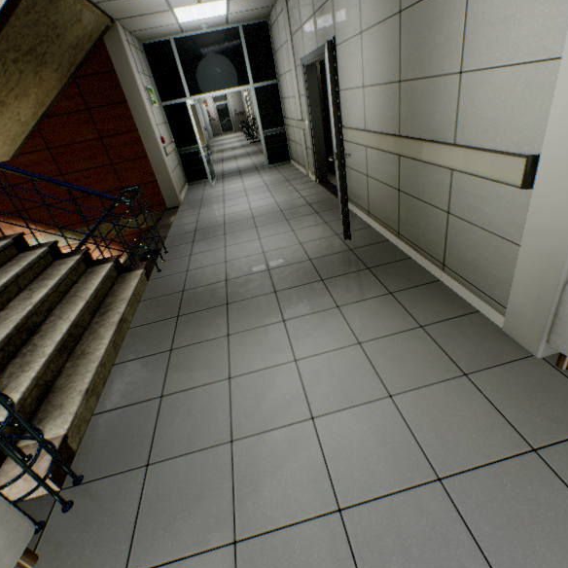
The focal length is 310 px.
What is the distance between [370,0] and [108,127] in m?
5.28

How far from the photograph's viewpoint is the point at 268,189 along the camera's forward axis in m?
6.77

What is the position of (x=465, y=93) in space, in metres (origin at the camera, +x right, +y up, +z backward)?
(1.20, 1.26, -2.02)

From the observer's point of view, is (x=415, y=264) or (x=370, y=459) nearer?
(x=370, y=459)

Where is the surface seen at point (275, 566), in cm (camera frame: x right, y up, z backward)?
(-3, -120, -136)

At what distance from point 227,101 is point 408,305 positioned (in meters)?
23.5

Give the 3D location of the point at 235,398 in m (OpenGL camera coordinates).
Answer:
(-0.33, -0.77, -2.14)

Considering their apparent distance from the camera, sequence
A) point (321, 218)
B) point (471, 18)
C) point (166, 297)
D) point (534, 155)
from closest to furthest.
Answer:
point (534, 155) < point (471, 18) < point (166, 297) < point (321, 218)

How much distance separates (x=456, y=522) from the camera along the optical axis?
1.37 meters

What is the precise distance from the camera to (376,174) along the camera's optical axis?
363 centimetres

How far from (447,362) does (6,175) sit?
812cm

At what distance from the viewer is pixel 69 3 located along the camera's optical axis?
12.8ft

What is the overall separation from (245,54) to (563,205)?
8097 mm

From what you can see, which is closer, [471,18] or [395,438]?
[395,438]

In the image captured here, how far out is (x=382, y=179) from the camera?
352 cm

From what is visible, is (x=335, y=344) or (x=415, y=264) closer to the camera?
(x=335, y=344)

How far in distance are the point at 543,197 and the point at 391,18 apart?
82.2 inches

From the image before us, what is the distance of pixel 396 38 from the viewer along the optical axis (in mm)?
2598

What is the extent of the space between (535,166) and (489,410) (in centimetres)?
136

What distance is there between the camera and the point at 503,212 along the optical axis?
6.48 ft

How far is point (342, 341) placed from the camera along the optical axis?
2412mm

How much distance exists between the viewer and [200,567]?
4.60 ft

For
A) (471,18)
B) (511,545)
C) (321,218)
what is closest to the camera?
(511,545)
